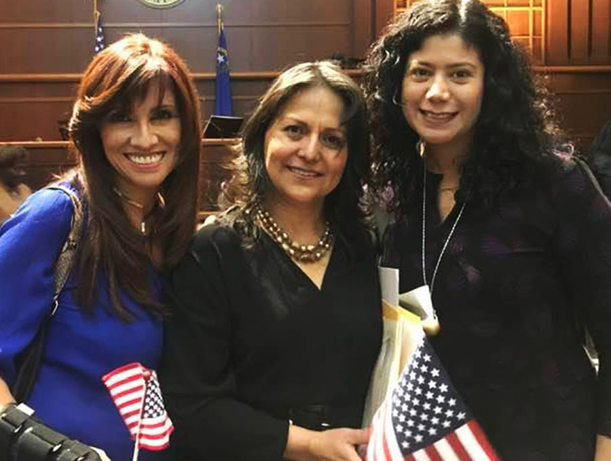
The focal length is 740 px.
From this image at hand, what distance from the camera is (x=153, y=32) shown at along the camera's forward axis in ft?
26.0

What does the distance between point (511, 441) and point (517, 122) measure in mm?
668

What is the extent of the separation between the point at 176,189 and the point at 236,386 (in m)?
0.50

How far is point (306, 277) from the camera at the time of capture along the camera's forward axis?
57.1 inches

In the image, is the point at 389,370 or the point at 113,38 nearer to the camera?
the point at 389,370

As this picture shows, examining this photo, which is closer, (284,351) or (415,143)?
(284,351)

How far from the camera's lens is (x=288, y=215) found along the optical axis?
154cm

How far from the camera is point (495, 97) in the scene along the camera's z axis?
5.24 ft

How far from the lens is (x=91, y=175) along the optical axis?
1535mm

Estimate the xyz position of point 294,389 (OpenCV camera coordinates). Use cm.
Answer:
(-2, 30, 140)

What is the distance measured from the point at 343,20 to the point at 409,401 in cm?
720

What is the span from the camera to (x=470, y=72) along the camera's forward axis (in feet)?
5.19

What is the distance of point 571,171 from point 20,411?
1.15 meters

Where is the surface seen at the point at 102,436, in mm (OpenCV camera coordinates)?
(-391, 397, 1425)

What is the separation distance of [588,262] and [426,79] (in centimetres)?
51

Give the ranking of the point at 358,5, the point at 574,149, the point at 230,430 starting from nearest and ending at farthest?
the point at 230,430 → the point at 574,149 → the point at 358,5

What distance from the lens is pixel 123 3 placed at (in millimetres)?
7910

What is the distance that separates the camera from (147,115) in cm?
155

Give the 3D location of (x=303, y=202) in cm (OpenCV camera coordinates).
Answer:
(0, -6, 153)

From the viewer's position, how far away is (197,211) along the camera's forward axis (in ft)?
5.54

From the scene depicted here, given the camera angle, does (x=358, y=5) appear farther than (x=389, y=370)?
Yes

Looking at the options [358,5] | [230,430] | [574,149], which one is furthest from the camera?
[358,5]

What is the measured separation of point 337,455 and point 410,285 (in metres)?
0.43
